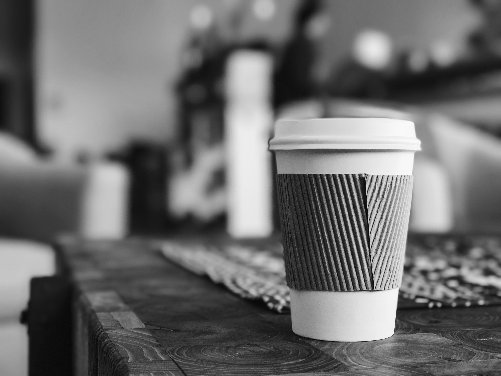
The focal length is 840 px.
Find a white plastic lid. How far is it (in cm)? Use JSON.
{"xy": [344, 134], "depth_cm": 50.3}
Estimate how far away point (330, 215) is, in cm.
50.9
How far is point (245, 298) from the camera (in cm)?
62.0
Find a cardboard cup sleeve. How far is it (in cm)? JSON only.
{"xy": [344, 229], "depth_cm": 50.9}
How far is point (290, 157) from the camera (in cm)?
52.1
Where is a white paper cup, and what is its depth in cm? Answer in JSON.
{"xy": [344, 158], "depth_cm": 50.9}
